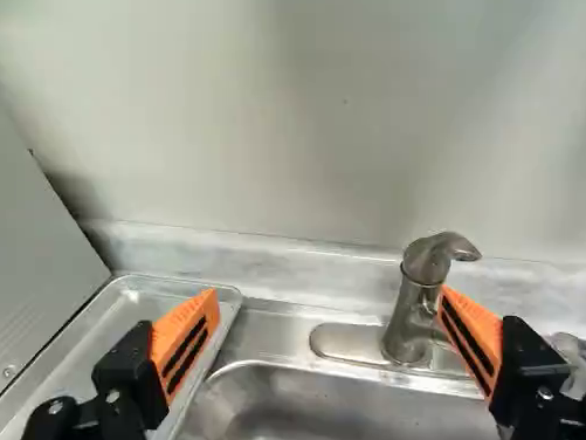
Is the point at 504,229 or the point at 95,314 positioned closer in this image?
the point at 504,229

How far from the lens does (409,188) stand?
13.69 inches

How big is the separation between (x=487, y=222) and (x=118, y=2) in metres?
0.497

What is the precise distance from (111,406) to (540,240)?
0.467m

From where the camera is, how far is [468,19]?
0.239 metres

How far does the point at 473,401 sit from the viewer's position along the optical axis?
0.318 metres

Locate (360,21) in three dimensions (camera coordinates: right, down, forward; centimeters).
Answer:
(6.5, -18.8, 26.5)

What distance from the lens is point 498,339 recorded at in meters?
0.113

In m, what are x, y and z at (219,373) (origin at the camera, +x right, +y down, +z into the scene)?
(-0.098, 0.208, 0.382)

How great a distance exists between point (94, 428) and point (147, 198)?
1.361 ft

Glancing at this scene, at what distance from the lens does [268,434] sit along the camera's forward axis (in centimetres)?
45.3

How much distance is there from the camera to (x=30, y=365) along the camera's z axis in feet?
1.279

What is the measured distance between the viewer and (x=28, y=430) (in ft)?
0.327

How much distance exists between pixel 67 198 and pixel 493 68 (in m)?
0.645

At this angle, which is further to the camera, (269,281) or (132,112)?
(269,281)

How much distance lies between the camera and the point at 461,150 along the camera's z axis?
0.995ft

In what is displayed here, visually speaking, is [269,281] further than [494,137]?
Yes
